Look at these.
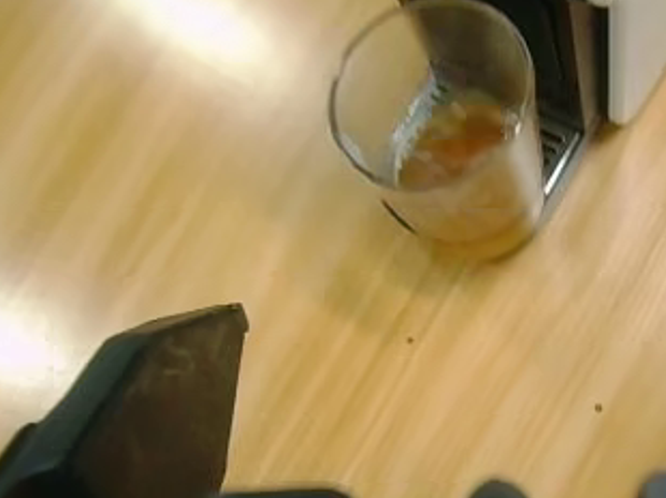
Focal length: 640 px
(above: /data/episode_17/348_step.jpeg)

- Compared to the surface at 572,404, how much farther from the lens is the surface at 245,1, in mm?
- 155 mm
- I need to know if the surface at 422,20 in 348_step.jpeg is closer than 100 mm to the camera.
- no
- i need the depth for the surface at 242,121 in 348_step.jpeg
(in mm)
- 400 mm
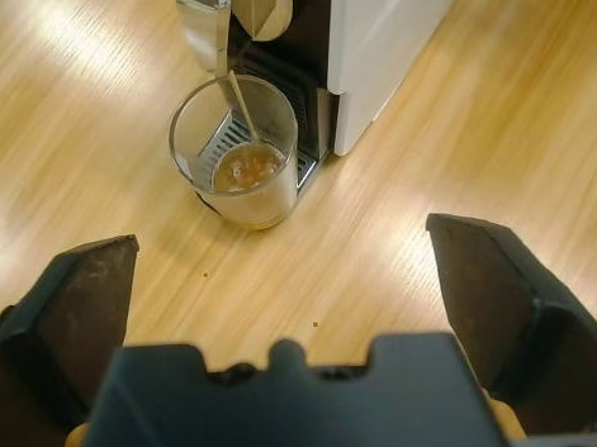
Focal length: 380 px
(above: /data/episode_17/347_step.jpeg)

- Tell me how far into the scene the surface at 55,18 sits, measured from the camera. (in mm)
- 381 mm
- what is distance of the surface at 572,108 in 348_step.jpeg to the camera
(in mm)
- 276 mm
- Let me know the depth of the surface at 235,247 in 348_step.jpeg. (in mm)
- 373 mm
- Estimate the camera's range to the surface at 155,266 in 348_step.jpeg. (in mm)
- 388 mm
